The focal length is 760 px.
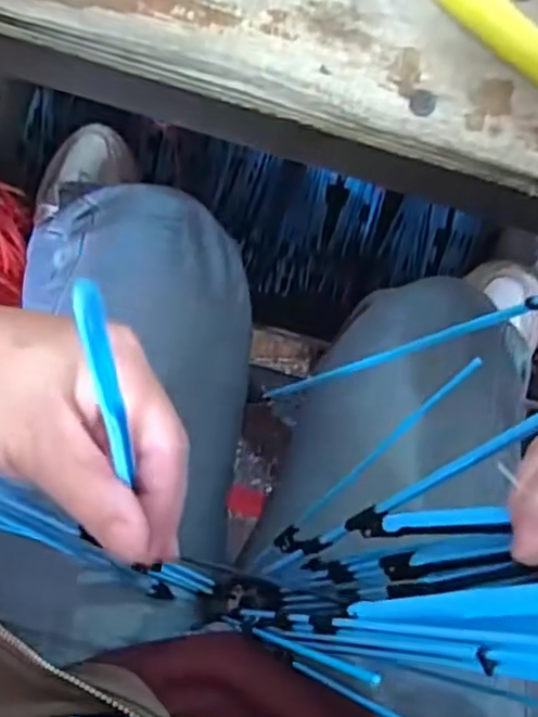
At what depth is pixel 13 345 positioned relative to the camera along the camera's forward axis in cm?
24.3

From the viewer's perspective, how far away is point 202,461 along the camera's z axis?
38.5cm

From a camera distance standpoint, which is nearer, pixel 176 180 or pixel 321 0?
pixel 321 0

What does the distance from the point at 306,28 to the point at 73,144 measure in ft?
1.936

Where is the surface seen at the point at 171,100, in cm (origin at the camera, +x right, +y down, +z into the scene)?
(-3.6, -9.3, 28.8)

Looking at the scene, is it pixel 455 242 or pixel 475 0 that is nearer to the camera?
pixel 475 0

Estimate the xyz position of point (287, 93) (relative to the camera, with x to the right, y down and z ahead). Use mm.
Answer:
(6, -82, 249)

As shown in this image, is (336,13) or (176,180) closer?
(336,13)

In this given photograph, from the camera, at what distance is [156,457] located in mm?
254

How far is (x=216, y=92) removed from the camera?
254mm

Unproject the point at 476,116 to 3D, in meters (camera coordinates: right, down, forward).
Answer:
(0.066, -0.075, 0.251)

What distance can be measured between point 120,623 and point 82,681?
85 millimetres

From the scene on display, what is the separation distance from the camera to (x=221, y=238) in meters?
0.407

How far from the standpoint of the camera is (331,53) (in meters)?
0.249

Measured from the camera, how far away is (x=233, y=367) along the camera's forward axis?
0.401m

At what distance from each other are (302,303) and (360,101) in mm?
715

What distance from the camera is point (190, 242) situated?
1.266 ft

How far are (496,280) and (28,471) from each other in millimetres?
641

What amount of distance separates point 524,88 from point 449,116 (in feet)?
0.082

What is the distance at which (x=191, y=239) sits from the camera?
1.272ft

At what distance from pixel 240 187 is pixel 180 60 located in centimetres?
71.0
